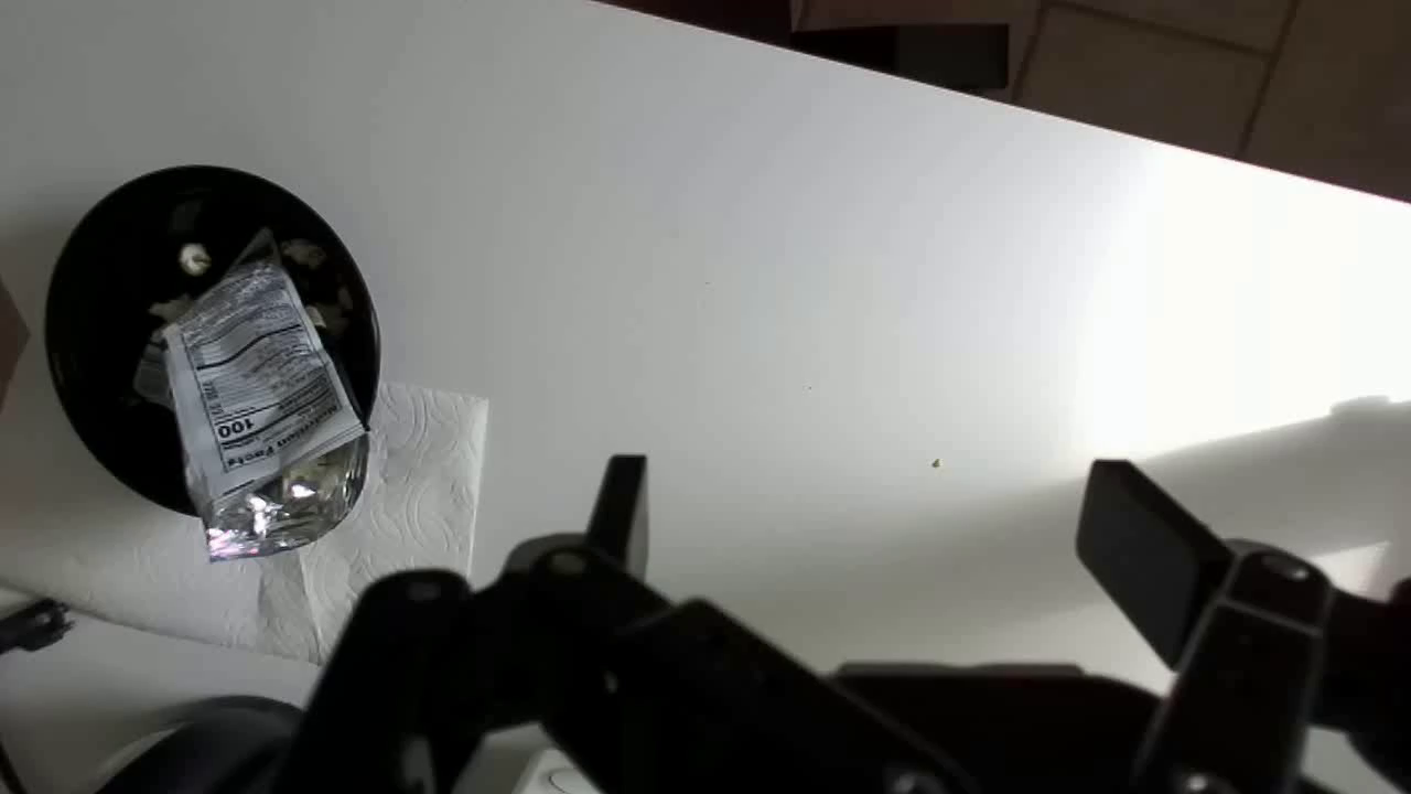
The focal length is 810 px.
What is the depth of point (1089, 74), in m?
1.16
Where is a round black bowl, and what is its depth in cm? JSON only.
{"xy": [100, 341], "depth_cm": 45.4}
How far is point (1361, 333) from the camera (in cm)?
41.0
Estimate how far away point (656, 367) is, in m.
0.45
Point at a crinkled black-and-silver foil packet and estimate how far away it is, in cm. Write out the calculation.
Pixel: (264, 382)
Opposite edges: (178, 423), (338, 373)
Size in pixels = sqrt((338 - 178)^2 + (423 - 373)^2) = 168 px
Real size: about 8.4 cm
Depth = focal length * real size / size in pixels = 810 * 8.4 / 168 = 40.5 cm
